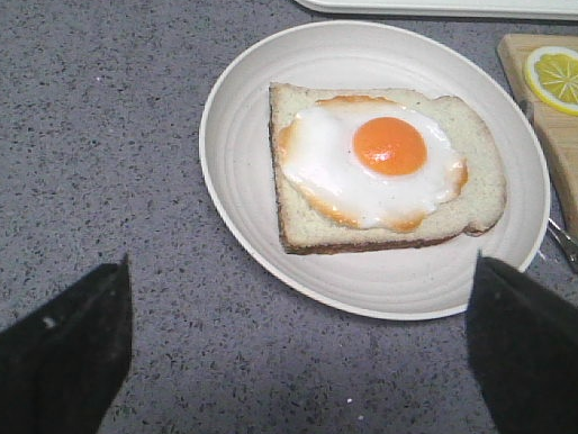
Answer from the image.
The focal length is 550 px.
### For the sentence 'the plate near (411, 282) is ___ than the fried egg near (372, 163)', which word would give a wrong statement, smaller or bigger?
smaller

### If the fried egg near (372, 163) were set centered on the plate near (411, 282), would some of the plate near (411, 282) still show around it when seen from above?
yes

